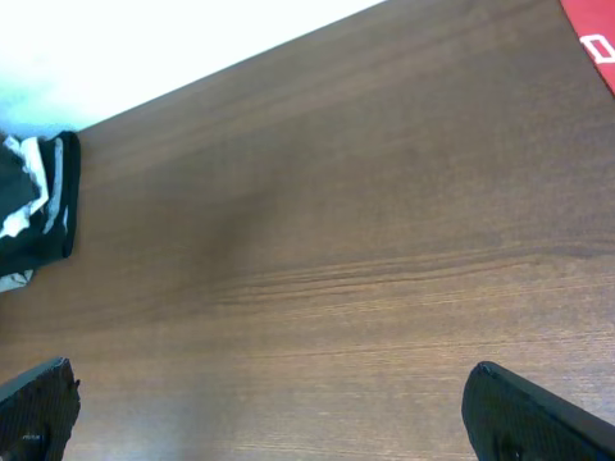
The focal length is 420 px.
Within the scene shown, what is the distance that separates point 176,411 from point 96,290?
26.0 cm

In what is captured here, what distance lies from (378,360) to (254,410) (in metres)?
0.162

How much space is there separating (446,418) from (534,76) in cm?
39.0

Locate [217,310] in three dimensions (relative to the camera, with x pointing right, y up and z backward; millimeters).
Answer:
(-124, -109, -559)

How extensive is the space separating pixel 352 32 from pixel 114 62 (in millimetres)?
398

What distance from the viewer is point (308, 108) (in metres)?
0.611

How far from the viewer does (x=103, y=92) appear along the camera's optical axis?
738mm

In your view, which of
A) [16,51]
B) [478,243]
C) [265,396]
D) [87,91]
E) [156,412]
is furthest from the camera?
[87,91]

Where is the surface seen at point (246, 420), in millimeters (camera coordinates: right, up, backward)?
(-74, -229, -494)

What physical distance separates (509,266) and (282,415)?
0.971 feet

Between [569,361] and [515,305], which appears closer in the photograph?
[569,361]

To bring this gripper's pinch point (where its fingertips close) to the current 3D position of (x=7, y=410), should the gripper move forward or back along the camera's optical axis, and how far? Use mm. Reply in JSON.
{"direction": "back", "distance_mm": 28}

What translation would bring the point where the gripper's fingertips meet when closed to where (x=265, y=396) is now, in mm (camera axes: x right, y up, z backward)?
(-42, -164, -401)

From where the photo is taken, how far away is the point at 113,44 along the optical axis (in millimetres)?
640

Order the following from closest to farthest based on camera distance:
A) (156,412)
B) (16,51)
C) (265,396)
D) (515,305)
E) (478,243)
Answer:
(515,305)
(478,243)
(265,396)
(156,412)
(16,51)

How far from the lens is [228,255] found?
0.581 meters

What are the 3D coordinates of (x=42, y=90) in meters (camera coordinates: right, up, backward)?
(-0.484, 0.257, -0.715)

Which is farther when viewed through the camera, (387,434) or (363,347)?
(363,347)

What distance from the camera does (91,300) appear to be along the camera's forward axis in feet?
2.158

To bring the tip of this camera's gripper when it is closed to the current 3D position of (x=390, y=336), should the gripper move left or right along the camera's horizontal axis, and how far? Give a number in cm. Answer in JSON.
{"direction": "right", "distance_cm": 9.8}

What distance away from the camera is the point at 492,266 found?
44.9cm

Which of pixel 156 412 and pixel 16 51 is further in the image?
pixel 16 51

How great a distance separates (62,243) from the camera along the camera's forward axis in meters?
0.706

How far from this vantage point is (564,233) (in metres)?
0.434

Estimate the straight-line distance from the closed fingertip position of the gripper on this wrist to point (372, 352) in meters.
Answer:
0.392

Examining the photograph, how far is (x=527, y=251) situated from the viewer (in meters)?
0.442

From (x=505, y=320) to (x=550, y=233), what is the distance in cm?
9.9
